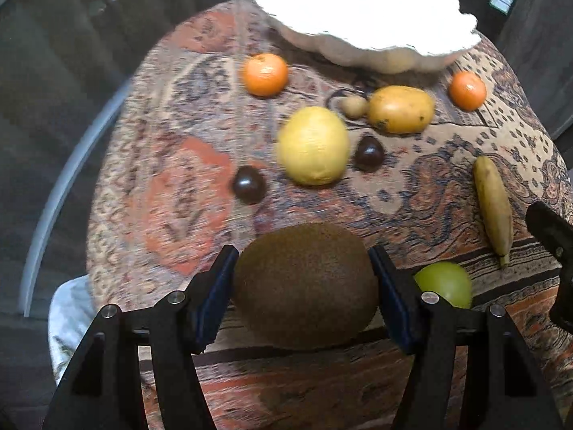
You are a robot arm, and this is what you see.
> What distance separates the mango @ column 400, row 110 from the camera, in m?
0.195 m.
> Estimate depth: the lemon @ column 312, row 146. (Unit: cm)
16.4 cm.
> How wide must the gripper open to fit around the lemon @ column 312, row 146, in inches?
2.1 in.
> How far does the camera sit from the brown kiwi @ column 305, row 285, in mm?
83 mm.
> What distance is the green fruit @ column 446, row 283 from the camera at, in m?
0.127 m.
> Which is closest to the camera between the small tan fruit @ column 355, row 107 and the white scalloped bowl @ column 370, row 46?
The white scalloped bowl.
